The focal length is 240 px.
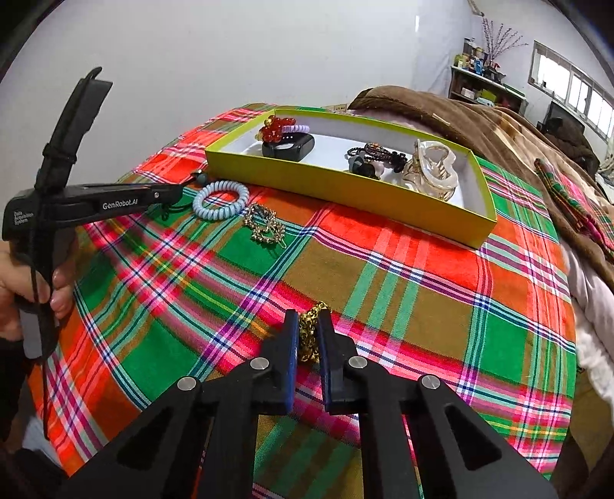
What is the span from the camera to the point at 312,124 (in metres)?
0.29

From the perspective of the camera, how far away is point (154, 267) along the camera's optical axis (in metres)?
0.16

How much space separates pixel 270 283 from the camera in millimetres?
149

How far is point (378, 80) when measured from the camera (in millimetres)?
1067

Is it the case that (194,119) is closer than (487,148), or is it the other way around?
(487,148)

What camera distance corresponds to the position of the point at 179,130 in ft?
2.36

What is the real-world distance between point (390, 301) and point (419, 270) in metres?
0.04

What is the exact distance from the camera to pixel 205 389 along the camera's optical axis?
63 millimetres

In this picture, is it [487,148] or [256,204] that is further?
[487,148]

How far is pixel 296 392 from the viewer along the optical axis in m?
0.11

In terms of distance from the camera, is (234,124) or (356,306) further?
(234,124)

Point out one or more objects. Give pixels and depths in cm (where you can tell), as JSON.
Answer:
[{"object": "gold chain", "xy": [308, 338]}, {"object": "plaid cloth", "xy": [383, 287], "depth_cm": 14.4}]

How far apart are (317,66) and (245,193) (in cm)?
106.8

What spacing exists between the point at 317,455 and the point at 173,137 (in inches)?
39.04

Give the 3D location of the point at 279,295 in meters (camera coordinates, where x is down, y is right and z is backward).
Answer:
(0.023, -0.016, -0.143)

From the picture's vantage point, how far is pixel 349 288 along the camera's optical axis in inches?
5.72

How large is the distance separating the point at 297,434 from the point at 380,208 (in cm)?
16.6

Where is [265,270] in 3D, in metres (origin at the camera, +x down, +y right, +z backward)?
(0.008, -0.026, -0.156)
